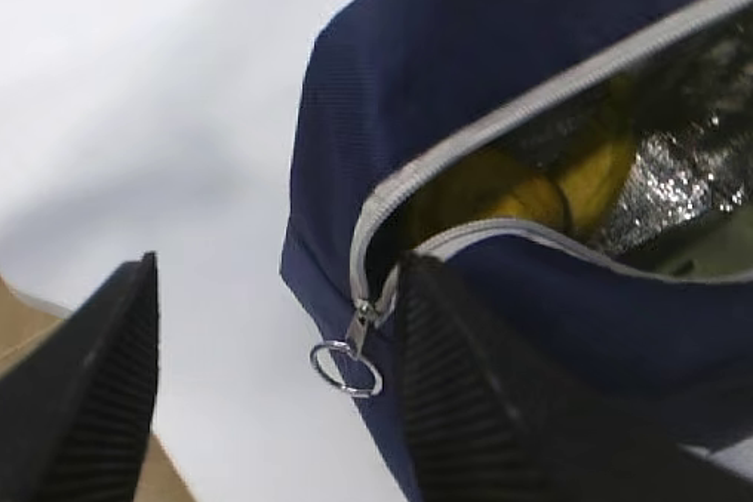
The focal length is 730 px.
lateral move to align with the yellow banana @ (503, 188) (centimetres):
right 10
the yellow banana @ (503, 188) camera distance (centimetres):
30
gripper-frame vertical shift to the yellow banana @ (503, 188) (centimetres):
down 7
